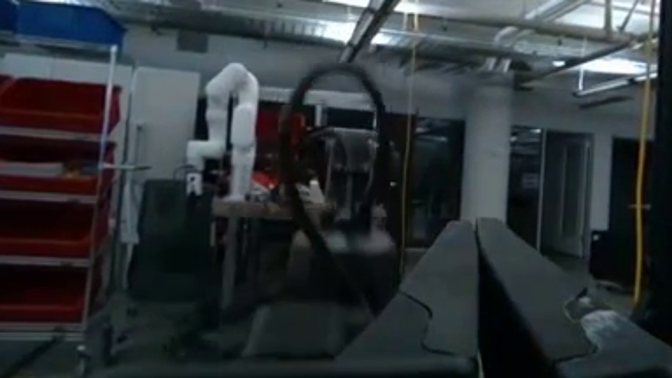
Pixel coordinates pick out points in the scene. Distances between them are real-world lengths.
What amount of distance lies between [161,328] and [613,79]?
4.40m

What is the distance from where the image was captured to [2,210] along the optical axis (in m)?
3.01

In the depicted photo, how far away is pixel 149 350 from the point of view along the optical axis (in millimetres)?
3247

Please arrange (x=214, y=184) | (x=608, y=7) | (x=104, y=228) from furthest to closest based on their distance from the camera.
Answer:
(x=608, y=7), (x=104, y=228), (x=214, y=184)

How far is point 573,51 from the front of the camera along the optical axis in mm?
4863

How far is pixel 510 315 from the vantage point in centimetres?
7.4

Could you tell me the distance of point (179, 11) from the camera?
4511 millimetres

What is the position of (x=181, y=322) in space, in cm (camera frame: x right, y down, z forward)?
(-81.4, 71.3, 326.4)

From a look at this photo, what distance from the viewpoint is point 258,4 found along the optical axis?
15.051ft

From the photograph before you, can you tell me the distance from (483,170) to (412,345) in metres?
5.20

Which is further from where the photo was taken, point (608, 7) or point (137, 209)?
point (608, 7)

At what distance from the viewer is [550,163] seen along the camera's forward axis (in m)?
5.09

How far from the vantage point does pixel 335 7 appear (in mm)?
4705

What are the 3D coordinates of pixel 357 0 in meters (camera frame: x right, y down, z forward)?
(0.180, -1.518, 4.499)

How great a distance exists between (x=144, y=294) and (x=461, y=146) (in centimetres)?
301.9

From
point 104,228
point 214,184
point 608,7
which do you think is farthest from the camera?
point 608,7

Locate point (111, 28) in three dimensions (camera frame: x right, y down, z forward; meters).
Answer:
(-1.187, -0.862, 3.170)

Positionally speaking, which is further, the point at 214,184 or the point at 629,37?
the point at 629,37

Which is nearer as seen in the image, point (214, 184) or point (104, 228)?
point (214, 184)

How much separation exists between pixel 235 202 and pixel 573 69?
3.97 m

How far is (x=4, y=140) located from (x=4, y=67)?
1.739ft

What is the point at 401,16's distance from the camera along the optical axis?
479.1cm

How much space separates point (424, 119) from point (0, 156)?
327.8cm
